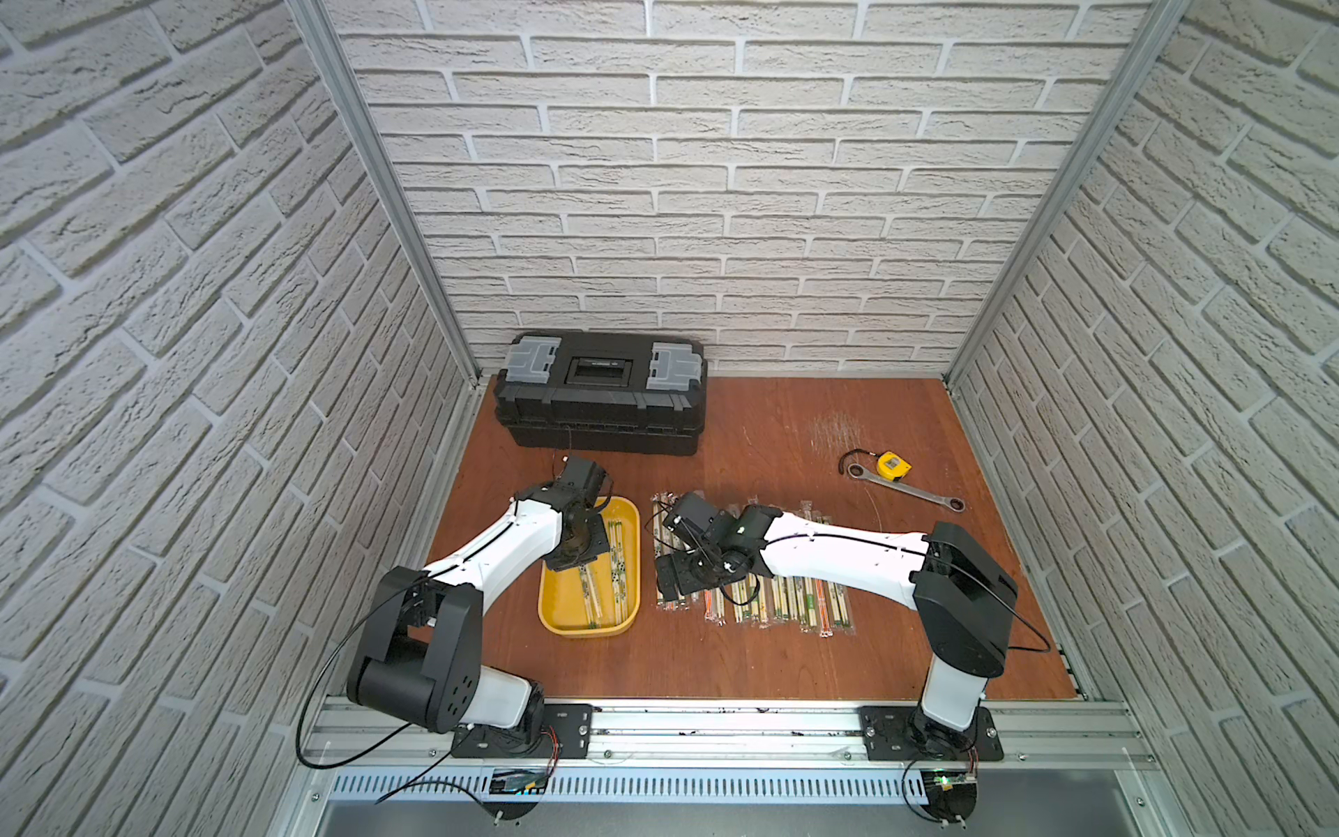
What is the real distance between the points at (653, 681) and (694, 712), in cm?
8.0
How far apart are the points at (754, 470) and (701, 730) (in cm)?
48.8
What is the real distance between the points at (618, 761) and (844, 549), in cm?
48.8
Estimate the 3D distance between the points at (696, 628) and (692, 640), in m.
0.022
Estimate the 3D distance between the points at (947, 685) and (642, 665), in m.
0.454
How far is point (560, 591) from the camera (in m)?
0.889
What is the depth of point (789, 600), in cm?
88.3
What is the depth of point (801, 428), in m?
1.133
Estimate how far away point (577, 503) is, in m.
0.670
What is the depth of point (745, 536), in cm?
61.4
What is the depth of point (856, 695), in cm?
79.6
